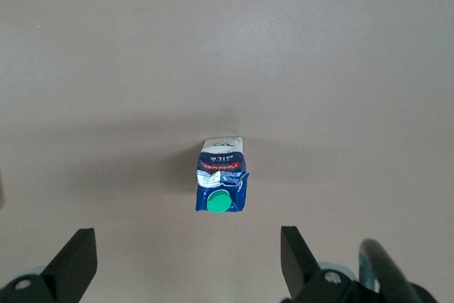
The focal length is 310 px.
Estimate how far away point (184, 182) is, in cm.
64.2
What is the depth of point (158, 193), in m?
0.647
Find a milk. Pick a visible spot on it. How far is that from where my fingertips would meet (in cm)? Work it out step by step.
Where the fingertips would meet: pixel (188, 232), depth ≈ 16.4 cm
Milk: pixel (222, 185), depth ≈ 43.2 cm
Ahead = object depth - fingertip depth = 43.2 - 16.4 = 26.8 cm
Right of the fingertips ≈ 2.9 cm
Down from the fingertips ≈ 3.4 cm
Distance = √(ahead² + right² + down²) = √(26.8² + 2.9² + 3.4²) = 27.2 cm
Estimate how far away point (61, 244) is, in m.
0.669
